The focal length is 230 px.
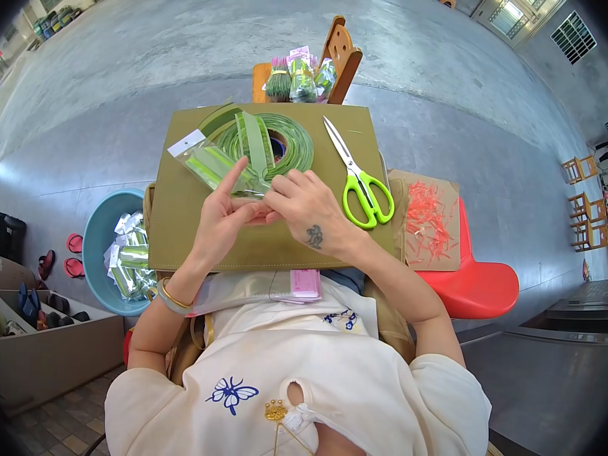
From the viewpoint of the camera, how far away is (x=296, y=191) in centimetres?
26.3

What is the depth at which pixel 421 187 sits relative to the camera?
0.635 meters

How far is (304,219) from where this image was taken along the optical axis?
25.6 centimetres

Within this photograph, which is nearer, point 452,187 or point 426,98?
point 452,187

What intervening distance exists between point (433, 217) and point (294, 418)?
2.160ft

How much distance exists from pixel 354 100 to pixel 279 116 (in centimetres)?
90.4

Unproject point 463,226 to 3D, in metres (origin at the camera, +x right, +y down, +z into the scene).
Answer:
(0.525, -0.006, 0.641)

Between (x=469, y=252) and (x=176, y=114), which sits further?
(x=469, y=252)

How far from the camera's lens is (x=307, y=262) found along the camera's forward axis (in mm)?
384

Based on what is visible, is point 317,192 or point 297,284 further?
point 297,284

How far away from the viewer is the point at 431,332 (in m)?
0.266

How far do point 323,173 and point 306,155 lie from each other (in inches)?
2.59

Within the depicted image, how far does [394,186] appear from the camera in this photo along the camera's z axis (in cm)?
44.9

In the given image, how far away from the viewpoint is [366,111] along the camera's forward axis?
0.464m

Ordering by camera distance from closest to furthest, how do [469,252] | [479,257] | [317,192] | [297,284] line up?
1. [317,192]
2. [297,284]
3. [469,252]
4. [479,257]

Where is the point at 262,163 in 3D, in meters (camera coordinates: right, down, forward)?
(-0.064, -0.099, 0.346)

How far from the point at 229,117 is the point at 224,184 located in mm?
208

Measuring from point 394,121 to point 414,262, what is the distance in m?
0.794

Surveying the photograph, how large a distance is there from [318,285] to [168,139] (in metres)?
0.414

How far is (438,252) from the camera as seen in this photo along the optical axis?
62.2 centimetres

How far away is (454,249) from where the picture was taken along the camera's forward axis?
0.627 metres

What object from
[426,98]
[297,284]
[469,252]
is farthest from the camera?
[426,98]

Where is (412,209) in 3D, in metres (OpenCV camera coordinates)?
(0.312, -0.052, 0.622)
